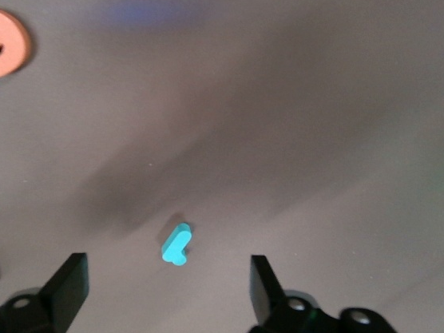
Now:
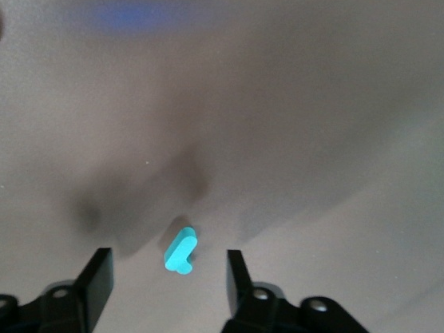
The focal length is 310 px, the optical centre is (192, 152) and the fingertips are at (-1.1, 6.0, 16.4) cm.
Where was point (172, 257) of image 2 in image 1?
[168, 250]
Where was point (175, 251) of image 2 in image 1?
[171, 244]
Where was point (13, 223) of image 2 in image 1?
[31, 214]
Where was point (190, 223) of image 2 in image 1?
[186, 220]
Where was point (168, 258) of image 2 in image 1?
[165, 250]
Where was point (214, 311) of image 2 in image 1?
[205, 303]
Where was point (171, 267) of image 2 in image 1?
[167, 258]
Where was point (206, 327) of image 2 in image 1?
[198, 318]
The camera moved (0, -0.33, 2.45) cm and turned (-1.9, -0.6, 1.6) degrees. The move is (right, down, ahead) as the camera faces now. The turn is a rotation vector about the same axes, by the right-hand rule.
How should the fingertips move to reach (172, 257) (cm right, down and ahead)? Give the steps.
Same point in image 1: (168, 250)
Lens distortion: small
With the camera's turn undone = (168, 250) rotated by (1.9, 0.6, -1.6) degrees = (174, 239)
Parallax in y = 239 − 257 = -18 px
Pixels from centre = 239 − 152 = 87 px
Depth = (focal length × move down − pixels from centre × move ahead) / parallax = (310 × (-0.33) − 87 × 2.45) / (-18) = (-102.3 − 213.15) / (-18) = -315.45 / (-18) = 17.5 cm
Right of the camera = (x − centre x) × depth / focal length = (172 − 192) × 17.5 / 310 = -1.1 cm
Down from the camera = (y − centre y) × depth / focal length = (257 − 152) × 17.5 / 310 = 5.9 cm
From the fingertips = (right, down, depth) − fingertips = (-1.1, 5.9, 17.5) − (-1.1, 6.0, 16.4) = (0.0, -0.1, 1.1) cm
Between the fingers? maybe
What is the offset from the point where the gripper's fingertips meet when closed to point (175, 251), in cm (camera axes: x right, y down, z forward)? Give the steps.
Same point in image 1: (171, 244)
Lens distortion: small
With the camera's turn undone = (171, 244) rotated by (1.9, 0.6, -1.6) degrees = (177, 233)
Parallax in y = 233 − 251 = -18 px
Pixels from centre = 233 − 152 = 81 px
Depth = (focal length × move down − pixels from centre × move ahead) / parallax = (310 × (-0.33) − 81 × 2.45) / (-18) = (-102.3 − 198.45) / (-18) = -300.75 / (-18) = 16.7 cm
Right of the camera = (x − centre x) × depth / focal length = (175 − 192) × 16.7 / 310 = -0.9 cm
Down from the camera = (y − centre y) × depth / focal length = (251 − 152) × 16.7 / 310 = 5.3 cm
From the fingertips = (right, down, depth) − fingertips = (-0.9, 5.3, 16.7) − (-1.1, 6.0, 16.4) = (0.2, -0.7, 0.3) cm
Between the fingers? yes
